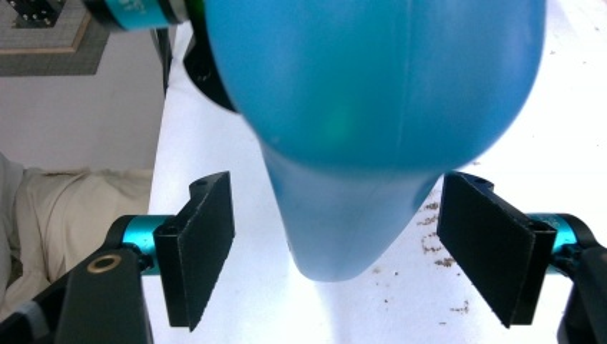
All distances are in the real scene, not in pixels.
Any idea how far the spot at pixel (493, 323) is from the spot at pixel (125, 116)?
115.0 cm
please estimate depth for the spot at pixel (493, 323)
21.9 cm
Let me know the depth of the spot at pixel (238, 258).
24.3 cm
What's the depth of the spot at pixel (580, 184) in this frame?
26.3 cm
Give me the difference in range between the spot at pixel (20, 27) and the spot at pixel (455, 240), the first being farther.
116.9 cm
